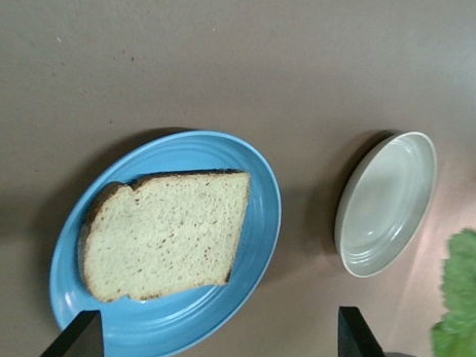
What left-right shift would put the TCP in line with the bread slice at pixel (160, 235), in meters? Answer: 0.057 m to the left
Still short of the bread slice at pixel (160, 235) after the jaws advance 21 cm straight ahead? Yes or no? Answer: no
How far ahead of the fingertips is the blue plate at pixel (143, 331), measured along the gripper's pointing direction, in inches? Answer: about 6.2 in
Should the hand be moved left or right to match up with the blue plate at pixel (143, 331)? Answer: left
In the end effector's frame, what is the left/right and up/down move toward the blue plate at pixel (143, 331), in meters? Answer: 0.077 m to the left, 0.089 m down
